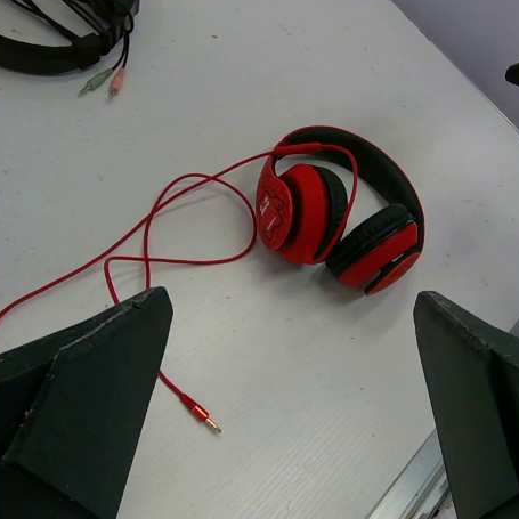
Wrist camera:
> Taking x as the pixel column, increasing rightward, which object would argmax over x return: the earcup at [384, 236] or the headphones at [303, 205]?
the earcup
> Suppose the earcup at [384, 236] and the headphones at [303, 205] switched positions. On which side of the earcup at [384, 236] would the headphones at [303, 205] then be, left or right?
right
